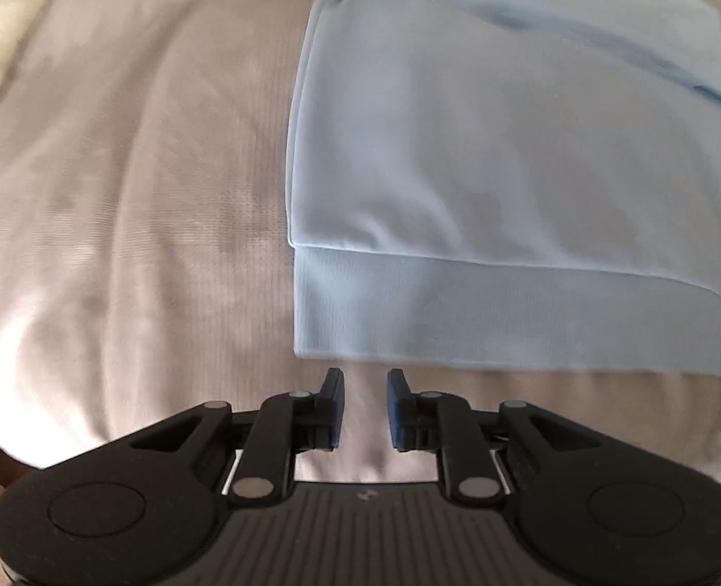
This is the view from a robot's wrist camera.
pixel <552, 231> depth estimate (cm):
19
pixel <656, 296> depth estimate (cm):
18
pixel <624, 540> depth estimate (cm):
4
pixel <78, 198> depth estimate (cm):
20
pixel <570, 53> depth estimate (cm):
21
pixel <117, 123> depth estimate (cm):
21
